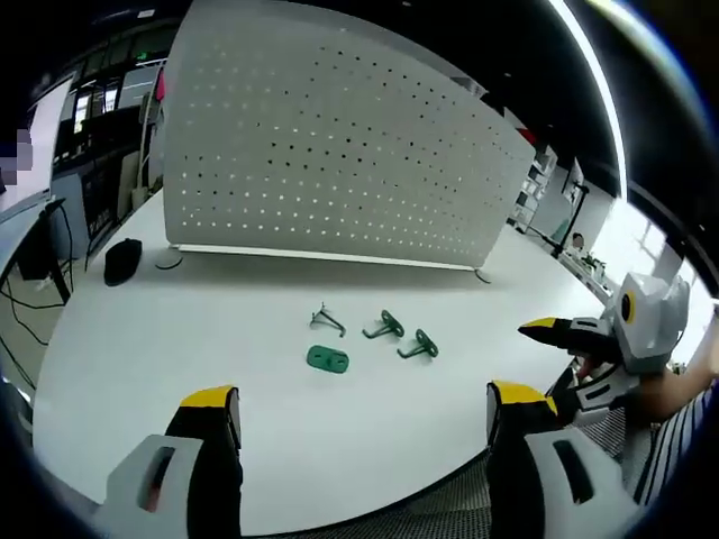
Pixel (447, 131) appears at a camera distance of 0.33 meters.
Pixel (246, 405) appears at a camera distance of 0.17 meters.
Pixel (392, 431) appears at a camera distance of 0.20 meters.
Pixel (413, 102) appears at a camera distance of 0.29 meters.
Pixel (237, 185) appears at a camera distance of 0.29 meters.
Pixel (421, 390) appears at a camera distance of 0.25 meters.
